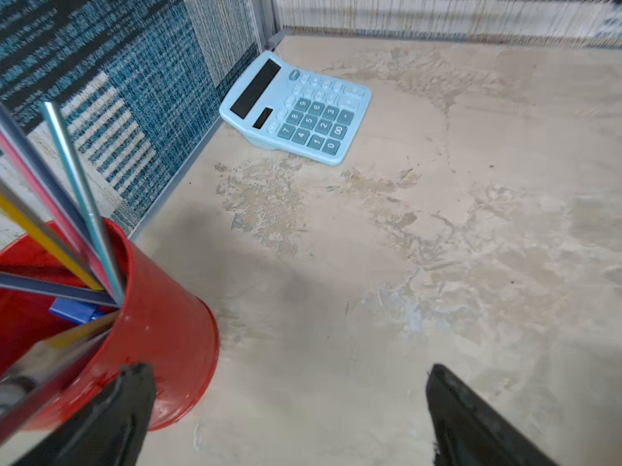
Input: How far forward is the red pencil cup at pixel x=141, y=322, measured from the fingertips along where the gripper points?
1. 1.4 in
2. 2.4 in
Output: 1
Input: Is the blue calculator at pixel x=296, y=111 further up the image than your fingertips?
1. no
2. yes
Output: 2
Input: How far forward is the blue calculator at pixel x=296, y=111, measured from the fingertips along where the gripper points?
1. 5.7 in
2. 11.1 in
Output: 2
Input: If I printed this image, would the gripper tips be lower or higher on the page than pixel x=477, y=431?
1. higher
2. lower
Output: 1
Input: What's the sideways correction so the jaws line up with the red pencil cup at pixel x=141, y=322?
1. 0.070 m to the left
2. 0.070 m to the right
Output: 1
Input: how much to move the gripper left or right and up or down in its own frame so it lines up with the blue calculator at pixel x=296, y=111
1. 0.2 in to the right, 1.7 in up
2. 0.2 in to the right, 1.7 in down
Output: 1
